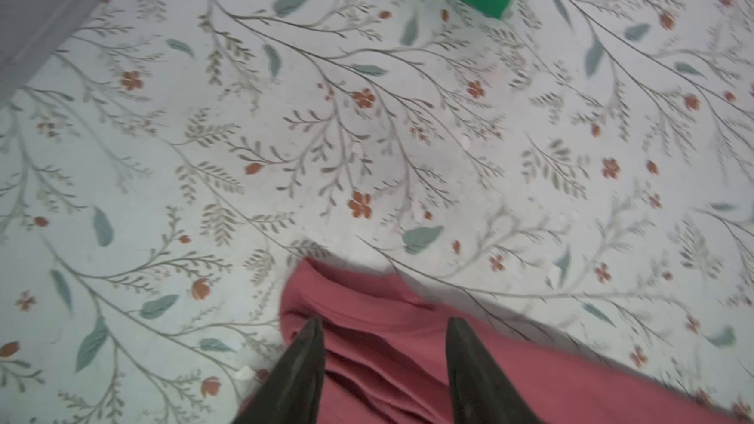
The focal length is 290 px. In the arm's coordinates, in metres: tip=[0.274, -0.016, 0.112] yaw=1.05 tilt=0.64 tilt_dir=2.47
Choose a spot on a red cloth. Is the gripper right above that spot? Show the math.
Red cloth: pixel (385, 382)
Spot straight below the gripper: (368, 274)
Offset right in the image ~ 0.011 m
Offset up in the image ~ -0.063 m
Image right, in the arm's axes = (cos(yaw), sin(yaw)) = (cos(1.05), sin(1.05)) = (0.498, 0.867)
Image up, in the arm's axes = (-sin(yaw), cos(yaw)) = (-0.867, 0.498)
Move = offset right * image right + offset up * image up = 0.011 * (0.498, 0.867) + (-0.063) * (-0.867, 0.498) = (0.060, -0.022) m
New position = tip + move = (0.274, -0.016) + (0.060, -0.022) = (0.334, -0.038) m
Distance to move = sqrt(0.060**2 + (-0.022)**2) = 0.064 m
Lined up (within 0.02 m)? 0.064 >= 0.02, so no
